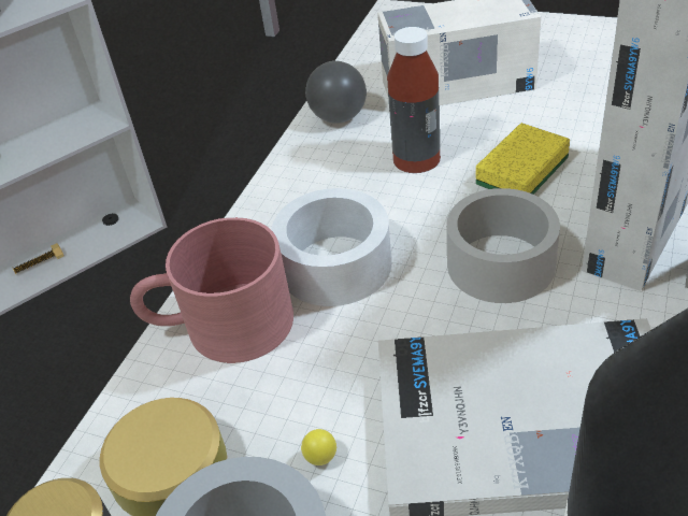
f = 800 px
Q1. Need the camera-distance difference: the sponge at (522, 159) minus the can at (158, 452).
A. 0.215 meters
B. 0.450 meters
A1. A

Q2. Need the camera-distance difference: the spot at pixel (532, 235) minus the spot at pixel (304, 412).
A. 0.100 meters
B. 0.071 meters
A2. A

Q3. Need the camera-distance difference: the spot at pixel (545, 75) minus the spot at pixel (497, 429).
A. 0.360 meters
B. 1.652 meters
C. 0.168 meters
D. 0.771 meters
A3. A

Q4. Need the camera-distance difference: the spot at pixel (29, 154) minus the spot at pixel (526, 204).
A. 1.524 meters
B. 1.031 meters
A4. B

